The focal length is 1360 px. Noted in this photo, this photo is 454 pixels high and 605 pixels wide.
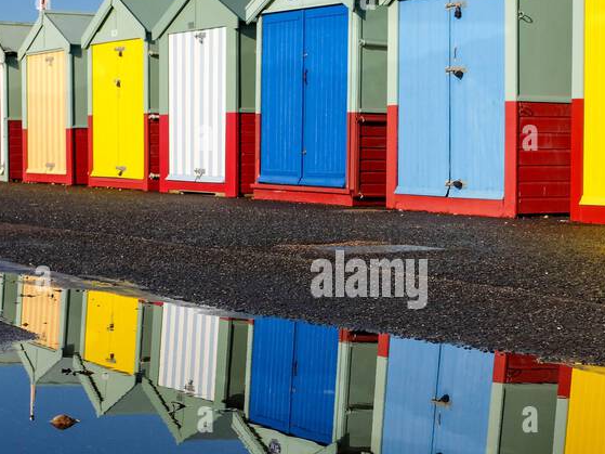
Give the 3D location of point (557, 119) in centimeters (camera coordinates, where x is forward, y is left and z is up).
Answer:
(1825, -344, 144)

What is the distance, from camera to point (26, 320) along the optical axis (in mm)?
8465

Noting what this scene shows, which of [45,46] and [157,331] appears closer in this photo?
[157,331]

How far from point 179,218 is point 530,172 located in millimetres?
4741

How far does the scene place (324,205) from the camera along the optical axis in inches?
877

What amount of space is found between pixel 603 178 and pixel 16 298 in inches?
367

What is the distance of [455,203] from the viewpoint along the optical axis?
63.2ft

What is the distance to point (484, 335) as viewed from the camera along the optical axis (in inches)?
299

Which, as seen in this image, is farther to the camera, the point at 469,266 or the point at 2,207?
the point at 2,207

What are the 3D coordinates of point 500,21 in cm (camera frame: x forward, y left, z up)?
(1821, -264, 273)

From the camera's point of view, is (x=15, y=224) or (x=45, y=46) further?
(x=45, y=46)

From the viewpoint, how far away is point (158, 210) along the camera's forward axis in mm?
20440

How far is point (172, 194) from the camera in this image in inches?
1075

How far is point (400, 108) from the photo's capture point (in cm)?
2033

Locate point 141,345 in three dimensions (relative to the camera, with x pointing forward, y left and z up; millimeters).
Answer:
(7443, 881, -646)

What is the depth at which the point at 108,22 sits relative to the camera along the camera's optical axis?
1200 inches

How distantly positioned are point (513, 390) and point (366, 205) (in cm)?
1604

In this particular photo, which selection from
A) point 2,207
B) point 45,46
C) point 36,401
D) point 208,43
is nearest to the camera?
point 36,401

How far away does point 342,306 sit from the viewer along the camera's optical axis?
9.02 m

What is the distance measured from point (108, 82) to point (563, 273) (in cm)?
2130

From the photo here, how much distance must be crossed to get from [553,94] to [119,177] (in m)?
14.2

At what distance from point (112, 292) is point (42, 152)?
24863 mm

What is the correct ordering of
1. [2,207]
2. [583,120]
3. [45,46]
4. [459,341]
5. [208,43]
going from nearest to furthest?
[459,341], [583,120], [2,207], [208,43], [45,46]
